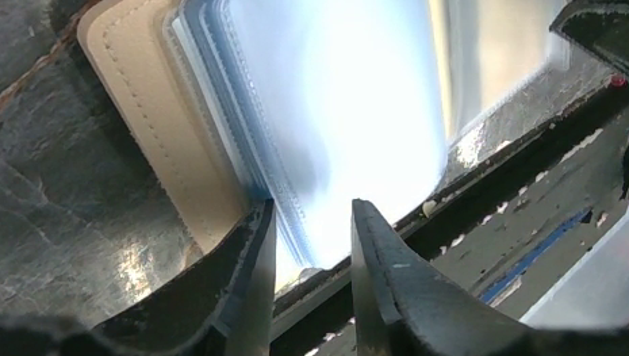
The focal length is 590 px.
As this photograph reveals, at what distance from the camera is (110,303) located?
5.40 inches

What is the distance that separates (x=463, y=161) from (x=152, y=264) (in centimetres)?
13.0

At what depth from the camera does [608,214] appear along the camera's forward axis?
0.389m

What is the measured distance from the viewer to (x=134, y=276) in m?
0.138

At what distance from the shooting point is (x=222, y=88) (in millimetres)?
122

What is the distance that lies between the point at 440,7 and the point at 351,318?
11.9 cm

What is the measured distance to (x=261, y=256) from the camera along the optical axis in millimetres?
110

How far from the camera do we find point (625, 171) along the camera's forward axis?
1.222 ft

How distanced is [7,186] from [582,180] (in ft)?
0.991

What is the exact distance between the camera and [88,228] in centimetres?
12.3

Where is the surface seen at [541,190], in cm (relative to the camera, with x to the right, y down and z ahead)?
(11.5, 0.6, 29.5)

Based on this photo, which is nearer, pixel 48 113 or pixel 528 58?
pixel 48 113

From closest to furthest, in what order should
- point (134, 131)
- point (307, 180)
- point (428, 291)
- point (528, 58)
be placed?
1. point (428, 291)
2. point (134, 131)
3. point (307, 180)
4. point (528, 58)

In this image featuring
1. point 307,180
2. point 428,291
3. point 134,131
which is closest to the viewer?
point 428,291

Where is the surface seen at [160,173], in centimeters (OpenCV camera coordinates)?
(-3.3, -0.1, 12.5)

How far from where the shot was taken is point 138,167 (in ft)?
0.410

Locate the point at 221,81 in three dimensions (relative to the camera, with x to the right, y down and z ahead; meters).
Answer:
(-0.019, -0.020, 0.120)

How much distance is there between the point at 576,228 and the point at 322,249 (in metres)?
0.244

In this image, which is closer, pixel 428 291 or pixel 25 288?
pixel 428 291

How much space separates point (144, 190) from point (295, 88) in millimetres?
40

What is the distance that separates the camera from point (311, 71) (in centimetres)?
13.3

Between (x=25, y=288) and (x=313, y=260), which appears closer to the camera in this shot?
(x=25, y=288)

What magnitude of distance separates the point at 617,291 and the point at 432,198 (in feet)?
1.274
